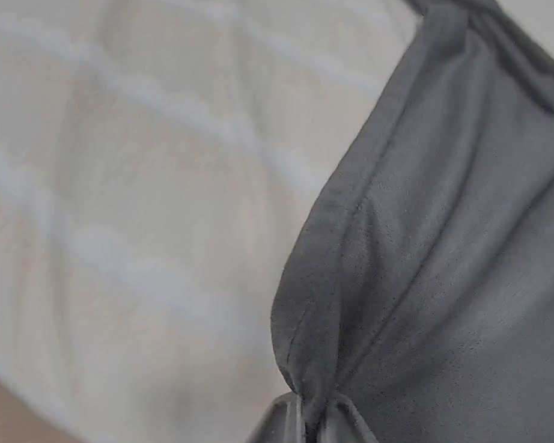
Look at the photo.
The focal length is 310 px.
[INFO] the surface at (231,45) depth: 15.9 centimetres
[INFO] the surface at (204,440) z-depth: 9.7 centimetres
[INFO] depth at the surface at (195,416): 9.9 centimetres
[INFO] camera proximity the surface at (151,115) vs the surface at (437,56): the surface at (151,115)
